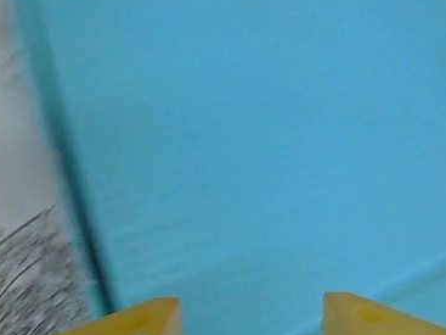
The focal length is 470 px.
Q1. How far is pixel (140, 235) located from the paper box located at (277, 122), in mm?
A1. Around 61 millimeters

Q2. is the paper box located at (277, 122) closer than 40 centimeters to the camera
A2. Yes

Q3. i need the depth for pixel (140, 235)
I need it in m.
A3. Around 0.141 meters

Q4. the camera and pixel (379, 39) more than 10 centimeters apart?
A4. Yes

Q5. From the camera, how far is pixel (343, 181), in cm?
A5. Around 16.5 centimeters

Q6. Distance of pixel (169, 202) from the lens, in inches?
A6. Around 5.8 inches

